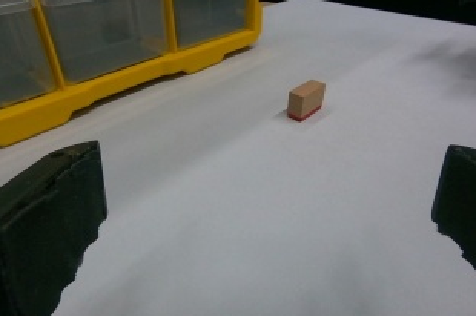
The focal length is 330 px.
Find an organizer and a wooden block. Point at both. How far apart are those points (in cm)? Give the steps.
Organizer: at (45, 32), depth ~ 25.6 cm
Wooden block: at (304, 97), depth ~ 27.7 cm
Gap in the image plane ~ 21.0 cm
Depth gap = 27.7 - 25.6 = 2.1 cm
Total distance = sqrt(gap in the image plane**2 + depth gap**2) = sqrt(21.0**2 + 2.1**2) = 21.1 cm
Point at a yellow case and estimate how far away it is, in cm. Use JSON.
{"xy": [8, 125], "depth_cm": 25.3}
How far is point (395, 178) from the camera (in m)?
0.229
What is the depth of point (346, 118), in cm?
29.4
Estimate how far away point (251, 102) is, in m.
0.322
